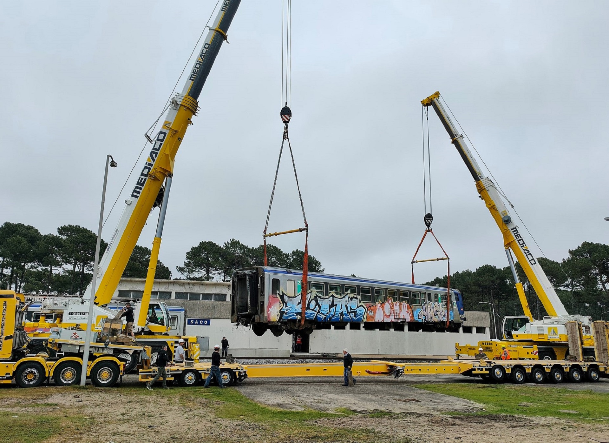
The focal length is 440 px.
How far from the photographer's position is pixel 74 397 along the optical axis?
11.4m

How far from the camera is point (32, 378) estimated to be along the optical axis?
13148 mm

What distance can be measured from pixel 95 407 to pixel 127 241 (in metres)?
7.28

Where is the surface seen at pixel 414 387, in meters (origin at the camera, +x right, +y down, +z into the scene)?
(3.99, 6.00, 16.06)

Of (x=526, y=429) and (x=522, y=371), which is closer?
(x=526, y=429)

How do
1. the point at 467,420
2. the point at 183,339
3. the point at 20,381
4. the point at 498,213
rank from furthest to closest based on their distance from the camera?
the point at 498,213 → the point at 183,339 → the point at 20,381 → the point at 467,420

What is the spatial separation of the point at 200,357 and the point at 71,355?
473 inches

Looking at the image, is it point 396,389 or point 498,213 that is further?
point 498,213

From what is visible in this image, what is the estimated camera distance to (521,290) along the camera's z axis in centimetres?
2300

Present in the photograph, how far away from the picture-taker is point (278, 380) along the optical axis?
17.6 metres

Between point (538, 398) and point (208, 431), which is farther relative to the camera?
point (538, 398)

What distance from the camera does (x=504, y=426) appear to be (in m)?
9.69

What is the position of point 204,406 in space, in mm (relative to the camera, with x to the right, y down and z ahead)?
(-2437, 4503, 10852)

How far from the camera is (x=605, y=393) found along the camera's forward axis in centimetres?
1584

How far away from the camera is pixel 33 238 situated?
66.4 metres

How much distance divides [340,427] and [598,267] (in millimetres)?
66809

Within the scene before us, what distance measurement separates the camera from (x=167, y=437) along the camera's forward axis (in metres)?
7.80

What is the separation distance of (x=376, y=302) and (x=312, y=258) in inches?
2016

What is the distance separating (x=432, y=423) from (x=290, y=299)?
30.4 ft

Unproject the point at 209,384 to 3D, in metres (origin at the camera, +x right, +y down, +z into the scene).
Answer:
(-3.04, 5.20, 14.18)

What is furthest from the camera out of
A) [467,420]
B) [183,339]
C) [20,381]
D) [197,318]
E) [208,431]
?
[197,318]

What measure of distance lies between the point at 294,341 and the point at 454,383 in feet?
35.6

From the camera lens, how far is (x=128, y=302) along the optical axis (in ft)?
62.3
